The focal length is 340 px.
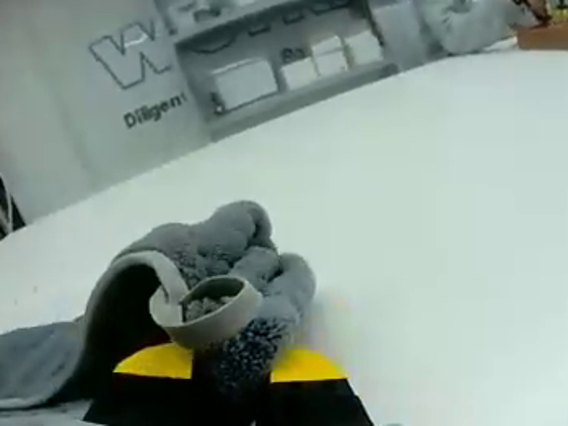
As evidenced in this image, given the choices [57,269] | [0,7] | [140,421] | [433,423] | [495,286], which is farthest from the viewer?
[0,7]

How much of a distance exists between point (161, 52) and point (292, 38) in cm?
98.1

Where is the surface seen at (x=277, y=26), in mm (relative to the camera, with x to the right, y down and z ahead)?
(-4, -1378, 2306)

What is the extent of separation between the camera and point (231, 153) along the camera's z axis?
70.8cm

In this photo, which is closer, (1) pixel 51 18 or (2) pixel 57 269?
(2) pixel 57 269

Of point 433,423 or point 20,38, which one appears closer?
point 433,423

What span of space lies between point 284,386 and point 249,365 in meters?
0.011

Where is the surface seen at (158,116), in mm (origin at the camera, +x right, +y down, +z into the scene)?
(-907, -711, 2336)

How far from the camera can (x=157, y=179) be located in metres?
0.745

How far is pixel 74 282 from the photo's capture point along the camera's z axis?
1.163 feet

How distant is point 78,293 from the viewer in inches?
12.65

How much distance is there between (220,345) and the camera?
9.0cm

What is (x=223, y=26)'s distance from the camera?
220.4cm

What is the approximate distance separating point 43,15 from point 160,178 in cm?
230.8

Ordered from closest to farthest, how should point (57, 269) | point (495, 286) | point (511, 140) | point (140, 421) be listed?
1. point (140, 421)
2. point (495, 286)
3. point (511, 140)
4. point (57, 269)

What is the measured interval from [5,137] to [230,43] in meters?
1.874

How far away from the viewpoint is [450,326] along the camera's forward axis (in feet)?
0.503

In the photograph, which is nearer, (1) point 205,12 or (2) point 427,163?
(2) point 427,163

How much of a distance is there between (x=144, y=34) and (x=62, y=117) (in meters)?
0.870

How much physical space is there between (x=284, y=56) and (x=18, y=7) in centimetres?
212.9

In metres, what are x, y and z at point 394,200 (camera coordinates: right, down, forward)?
(0.097, -0.009, 0.290)

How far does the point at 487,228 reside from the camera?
0.674ft

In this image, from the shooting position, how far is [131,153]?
2.368 m
